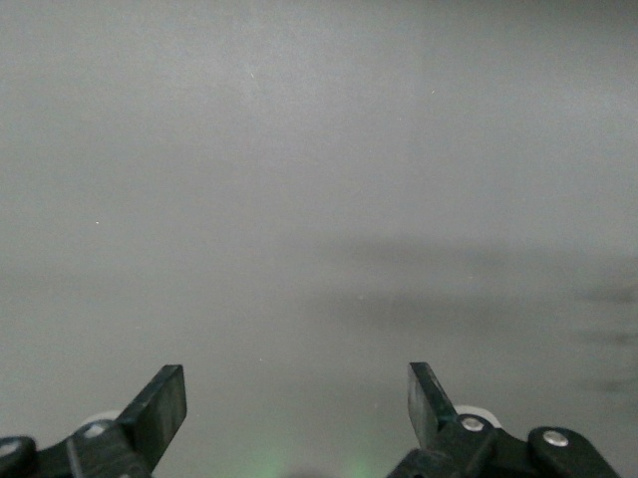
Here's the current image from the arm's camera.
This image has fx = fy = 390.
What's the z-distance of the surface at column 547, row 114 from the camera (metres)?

0.484 m.

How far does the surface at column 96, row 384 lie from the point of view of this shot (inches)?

Close to 24.2 in.

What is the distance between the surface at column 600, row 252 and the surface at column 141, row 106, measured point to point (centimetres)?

65.0 cm or so.

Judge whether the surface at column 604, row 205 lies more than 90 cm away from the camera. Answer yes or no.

no

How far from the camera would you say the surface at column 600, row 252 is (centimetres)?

Roughly 52.4 cm from the viewpoint.

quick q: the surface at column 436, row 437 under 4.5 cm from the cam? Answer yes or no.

no

